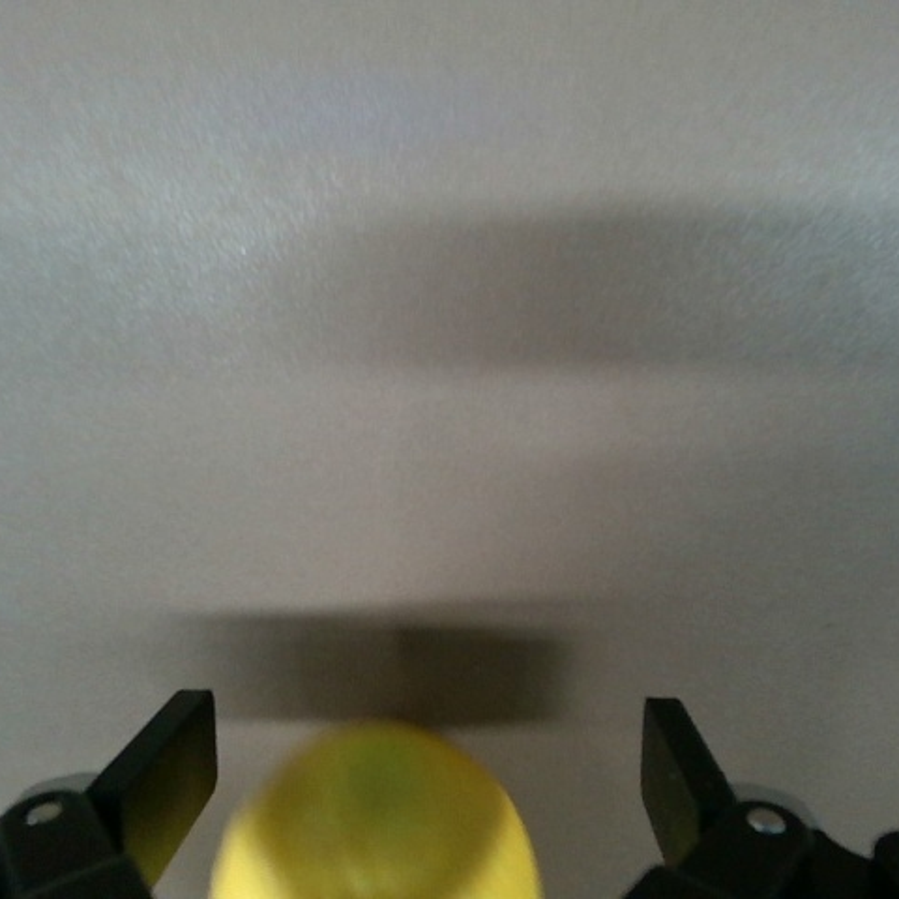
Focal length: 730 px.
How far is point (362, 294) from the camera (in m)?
0.147
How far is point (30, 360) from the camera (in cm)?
14.9
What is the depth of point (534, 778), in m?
0.176
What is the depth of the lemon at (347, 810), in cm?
14.1
